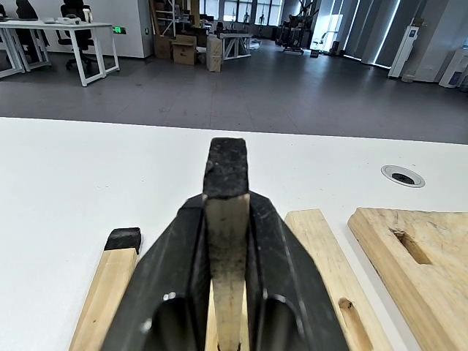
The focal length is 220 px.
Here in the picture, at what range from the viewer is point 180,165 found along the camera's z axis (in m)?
0.274

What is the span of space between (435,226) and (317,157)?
158mm

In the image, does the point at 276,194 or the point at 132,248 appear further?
the point at 276,194

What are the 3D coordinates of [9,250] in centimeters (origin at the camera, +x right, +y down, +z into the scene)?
(-17.3, 4.9, 16.8)

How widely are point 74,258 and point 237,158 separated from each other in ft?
0.546

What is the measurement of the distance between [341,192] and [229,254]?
228 mm

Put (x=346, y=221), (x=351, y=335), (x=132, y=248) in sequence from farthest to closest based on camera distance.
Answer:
(x=346, y=221)
(x=132, y=248)
(x=351, y=335)

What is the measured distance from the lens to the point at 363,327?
12.9 centimetres

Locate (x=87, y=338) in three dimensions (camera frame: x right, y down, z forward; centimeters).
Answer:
(-7.9, 8.1, 11.8)

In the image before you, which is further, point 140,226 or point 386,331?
point 140,226

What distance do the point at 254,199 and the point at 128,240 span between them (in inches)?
5.16

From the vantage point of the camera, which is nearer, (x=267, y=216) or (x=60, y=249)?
(x=267, y=216)

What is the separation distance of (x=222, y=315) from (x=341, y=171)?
0.854 feet

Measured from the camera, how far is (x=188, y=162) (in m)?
0.279

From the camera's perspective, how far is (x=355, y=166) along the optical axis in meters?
0.307

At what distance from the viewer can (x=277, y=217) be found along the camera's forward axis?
74 mm

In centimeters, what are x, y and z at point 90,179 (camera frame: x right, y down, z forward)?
(-15.5, -0.8, 24.0)

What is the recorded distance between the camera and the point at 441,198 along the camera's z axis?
26.7 cm

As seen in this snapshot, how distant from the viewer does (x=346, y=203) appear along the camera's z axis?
24.5 cm

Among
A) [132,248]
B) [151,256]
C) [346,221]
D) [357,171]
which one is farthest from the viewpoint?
[357,171]

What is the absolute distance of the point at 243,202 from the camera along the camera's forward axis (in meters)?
0.064

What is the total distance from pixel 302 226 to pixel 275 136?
210mm

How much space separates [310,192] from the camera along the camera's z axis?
10.02 inches
